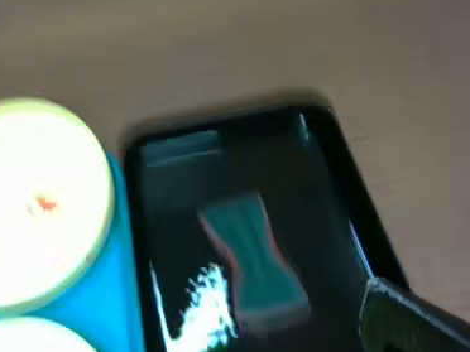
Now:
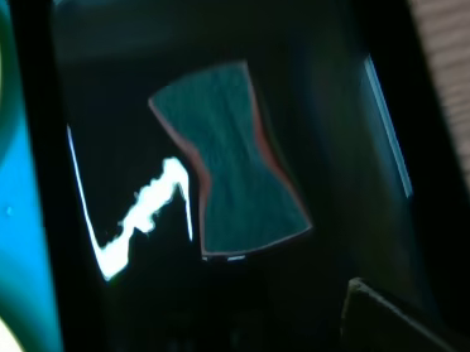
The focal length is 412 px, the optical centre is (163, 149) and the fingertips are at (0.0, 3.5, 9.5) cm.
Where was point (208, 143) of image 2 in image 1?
[238, 244]
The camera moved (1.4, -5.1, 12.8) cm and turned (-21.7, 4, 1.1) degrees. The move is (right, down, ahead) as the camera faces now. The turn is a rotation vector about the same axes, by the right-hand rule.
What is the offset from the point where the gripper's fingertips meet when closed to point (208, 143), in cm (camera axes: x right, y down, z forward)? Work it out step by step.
In image 1: (238, 244)
Lens distortion: small
Corrected for the turn = (238, 244) rotated by (21.7, -4, -1.1) degrees = (208, 84)
Disparity in y = 84 - 143 = -59 px
Pixels from centre = 84 - 149 = -65 px
Depth = (focal length * move down - pixels from centre * move ahead) / disparity = (412 * (-5.1) - (-65) * 12.8) / (-59) = (-2101.2 - (-832)) / (-59) = -1269.2 / (-59) = 21.5 cm
Right of the camera = (x - centre x) * depth / focal length = (208 - 163) * 21.5 / 412 = 2.3 cm
Down from the camera = (y - centre y) * depth / focal length = (143 - 149) * 21.5 / 412 = -0.3 cm
Offset = (right, down, depth) - fingertips = (2.3, -0.3, 21.5) - (0.0, 3.5, 9.5) = (2.3, -3.8, 12.0) cm
Between the fingers? no
